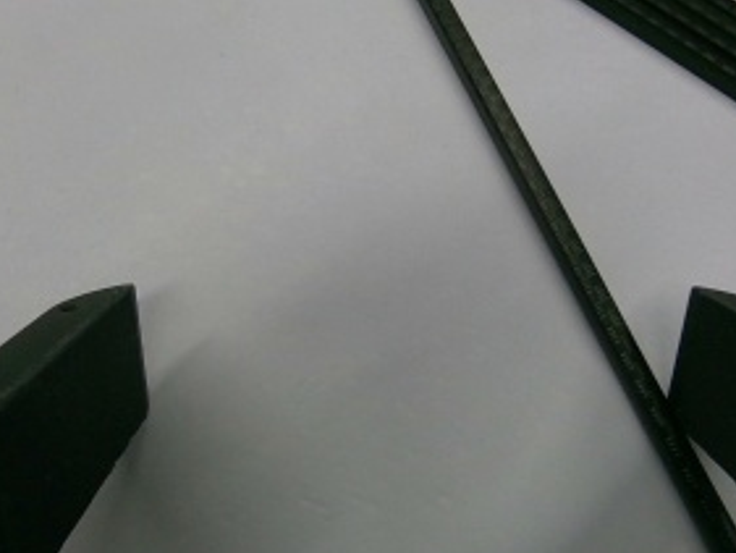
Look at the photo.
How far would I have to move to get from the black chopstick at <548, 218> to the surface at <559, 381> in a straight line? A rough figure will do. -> Approximately 3 cm.
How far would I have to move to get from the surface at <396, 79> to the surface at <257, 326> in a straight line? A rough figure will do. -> Approximately 6 cm.
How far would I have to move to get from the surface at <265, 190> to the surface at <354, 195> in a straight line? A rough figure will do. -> Approximately 2 cm.
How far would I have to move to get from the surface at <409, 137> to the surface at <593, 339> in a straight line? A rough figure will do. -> Approximately 5 cm.
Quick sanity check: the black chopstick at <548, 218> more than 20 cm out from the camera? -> No.
